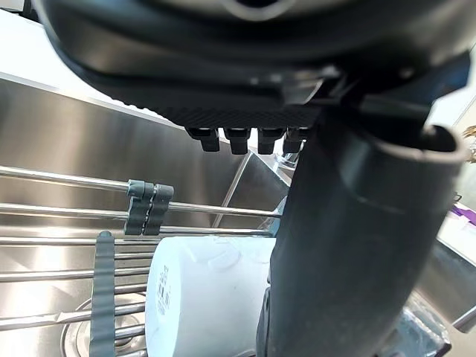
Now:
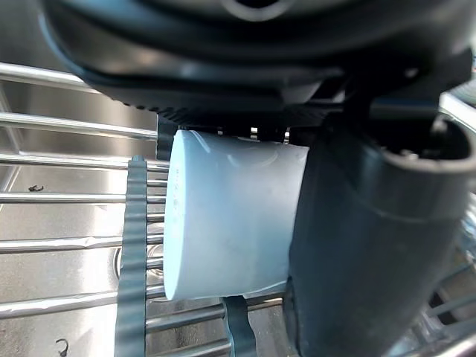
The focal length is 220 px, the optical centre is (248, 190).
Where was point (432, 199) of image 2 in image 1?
on the gripper
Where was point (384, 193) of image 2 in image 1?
on the gripper
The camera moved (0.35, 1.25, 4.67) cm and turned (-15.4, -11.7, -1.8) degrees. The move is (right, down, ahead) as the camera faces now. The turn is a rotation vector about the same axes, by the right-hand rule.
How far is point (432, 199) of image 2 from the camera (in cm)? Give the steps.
In image 1: it moves with the camera, so can't triangulate
Depth: about 4.0 cm
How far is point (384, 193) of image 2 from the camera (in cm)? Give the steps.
In image 1: it moves with the camera, so can't triangulate
Depth: about 4.2 cm
